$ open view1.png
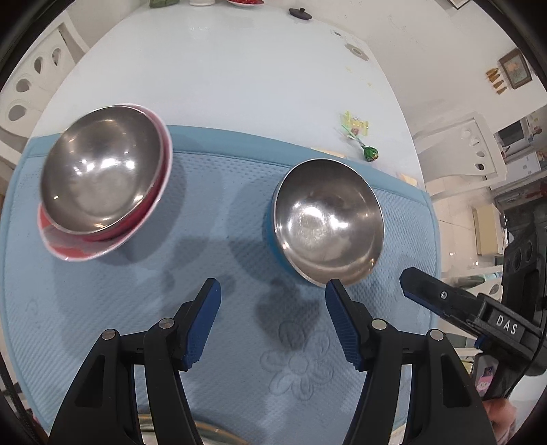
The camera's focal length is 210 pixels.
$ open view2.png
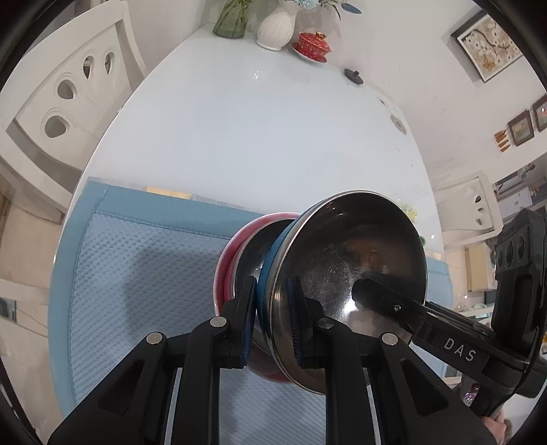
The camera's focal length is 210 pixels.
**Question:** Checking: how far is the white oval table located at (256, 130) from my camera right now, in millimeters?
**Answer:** 297 mm

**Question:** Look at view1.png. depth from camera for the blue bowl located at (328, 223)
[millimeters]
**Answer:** 194 mm

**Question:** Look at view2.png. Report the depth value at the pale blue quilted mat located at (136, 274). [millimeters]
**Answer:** 160 mm

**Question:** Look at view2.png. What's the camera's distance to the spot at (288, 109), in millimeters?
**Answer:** 342 mm

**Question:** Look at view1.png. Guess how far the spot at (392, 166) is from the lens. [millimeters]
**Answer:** 296 mm

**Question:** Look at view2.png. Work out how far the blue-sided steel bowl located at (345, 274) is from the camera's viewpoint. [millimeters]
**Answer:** 157 mm

